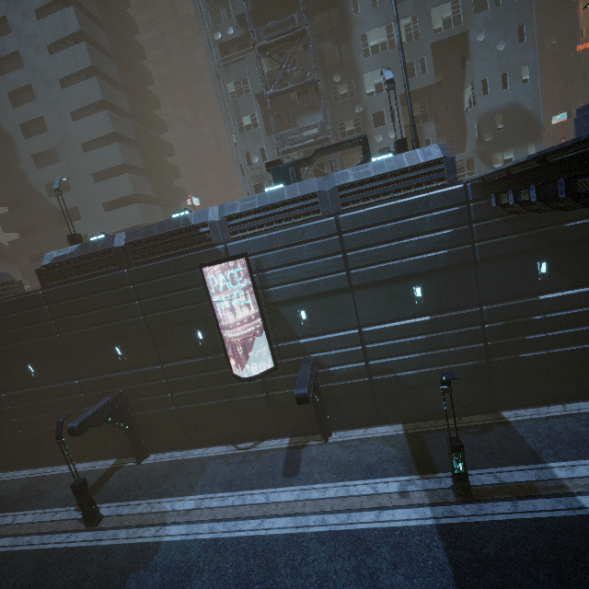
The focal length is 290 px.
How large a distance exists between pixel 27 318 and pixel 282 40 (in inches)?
1072

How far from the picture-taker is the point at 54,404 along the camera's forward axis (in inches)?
765

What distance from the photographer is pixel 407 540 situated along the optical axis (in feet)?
34.9

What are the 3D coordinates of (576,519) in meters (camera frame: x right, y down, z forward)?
(9.59, 7.65, 10.02)

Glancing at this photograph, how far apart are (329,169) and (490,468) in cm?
2339

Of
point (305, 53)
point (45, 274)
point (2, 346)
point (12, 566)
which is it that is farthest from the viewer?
point (305, 53)

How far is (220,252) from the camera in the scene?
51.5 feet

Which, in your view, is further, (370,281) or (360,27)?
(360,27)

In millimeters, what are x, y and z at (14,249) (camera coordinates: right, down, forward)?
(-31877, -5077, 33500)

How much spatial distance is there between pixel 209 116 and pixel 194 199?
38470 mm

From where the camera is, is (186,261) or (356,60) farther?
(356,60)

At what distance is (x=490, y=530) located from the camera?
10320mm

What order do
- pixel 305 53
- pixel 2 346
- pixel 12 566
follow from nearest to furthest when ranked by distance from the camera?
pixel 12 566
pixel 2 346
pixel 305 53

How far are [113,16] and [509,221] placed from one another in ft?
156

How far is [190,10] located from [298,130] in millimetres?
51502

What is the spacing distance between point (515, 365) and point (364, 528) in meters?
10.7

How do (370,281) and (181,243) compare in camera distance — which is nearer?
(370,281)

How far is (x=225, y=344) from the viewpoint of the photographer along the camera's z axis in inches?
644

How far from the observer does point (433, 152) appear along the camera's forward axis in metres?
13.9

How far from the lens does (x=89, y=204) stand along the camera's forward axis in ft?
103

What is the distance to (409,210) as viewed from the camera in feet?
46.0

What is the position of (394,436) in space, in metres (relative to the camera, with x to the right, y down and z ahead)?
(5.34, 7.60, 15.75)

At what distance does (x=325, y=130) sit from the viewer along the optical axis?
24422mm
